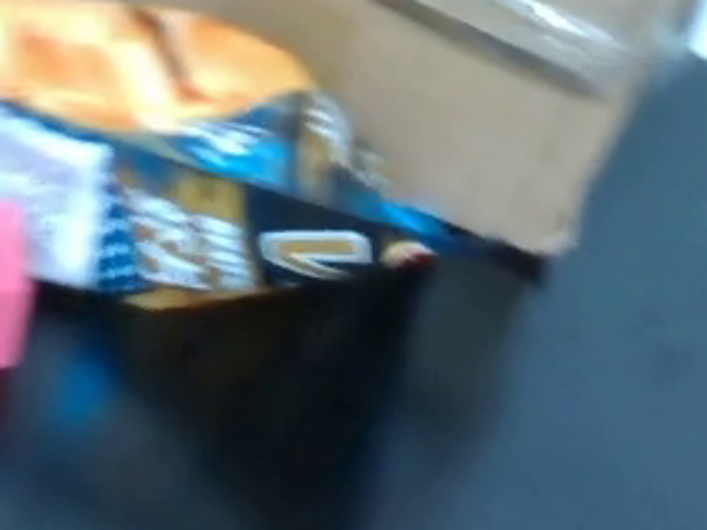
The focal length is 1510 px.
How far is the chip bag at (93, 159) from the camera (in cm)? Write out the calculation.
Actual size ≈ 9.3 cm
Edge pixels: (69, 284), (124, 6)
Size in the image = √((124 − 69)² + (284 − 6)²) = 283 px
Depth = focal length × actual size ÷ size in the image = 1510 × 9.3 ÷ 283 = 49.6 cm
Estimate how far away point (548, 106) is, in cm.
54.3
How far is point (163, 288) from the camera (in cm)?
49.6
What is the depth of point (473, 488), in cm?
49.9
